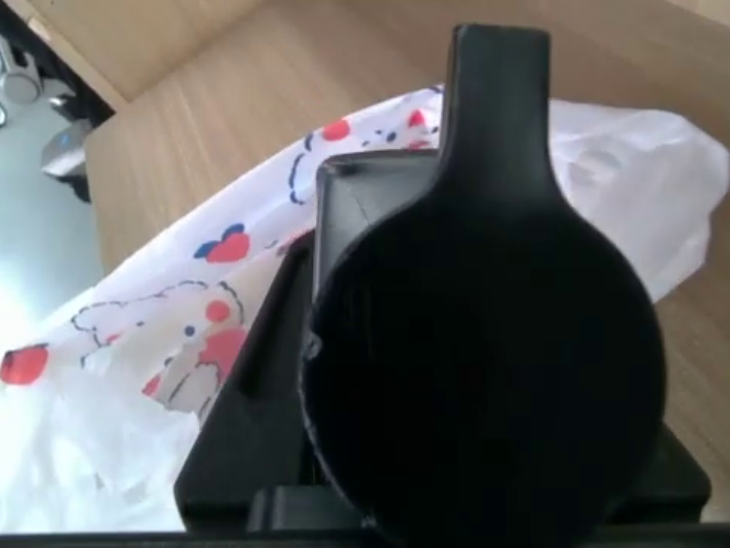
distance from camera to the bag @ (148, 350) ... 31.2 centimetres
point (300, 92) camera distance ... 47.3 centimetres
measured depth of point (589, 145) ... 21.5 centimetres
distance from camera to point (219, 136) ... 48.5 centimetres
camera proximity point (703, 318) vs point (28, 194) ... Point (703, 318)
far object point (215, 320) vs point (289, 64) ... Point (289, 64)
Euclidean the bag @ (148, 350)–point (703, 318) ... 31.2 centimetres
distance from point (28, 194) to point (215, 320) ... 218.9 centimetres
